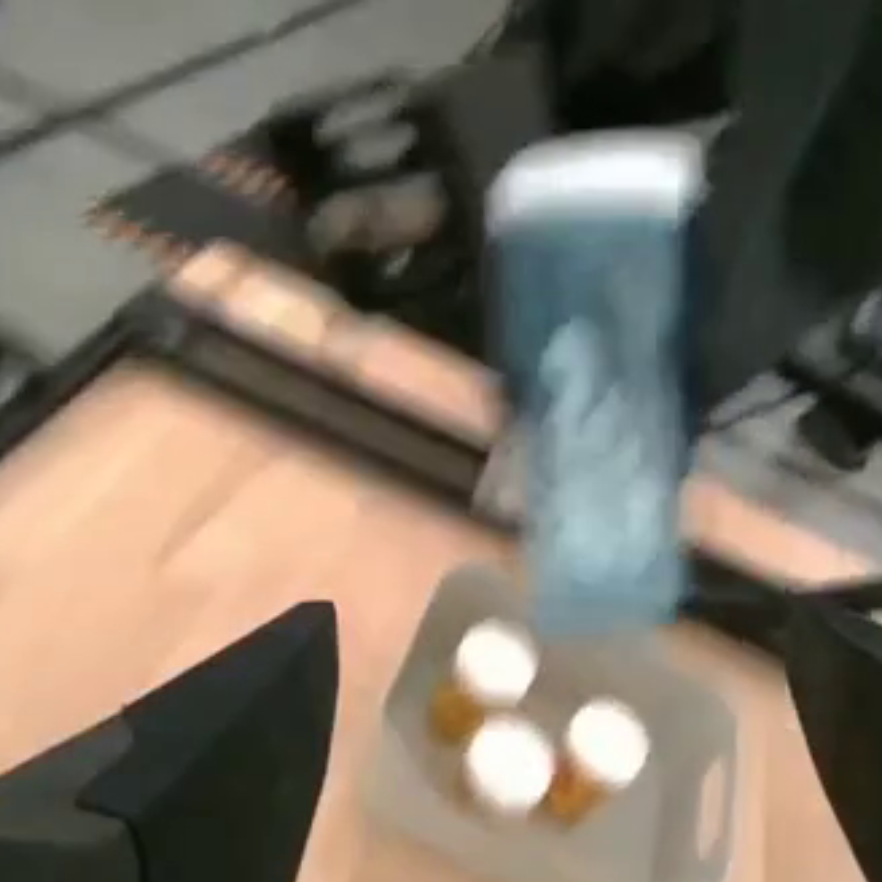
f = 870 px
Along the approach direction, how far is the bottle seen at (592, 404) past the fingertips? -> About 1.5 centimeters.
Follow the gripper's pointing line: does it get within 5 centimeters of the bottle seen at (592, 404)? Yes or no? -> Yes.
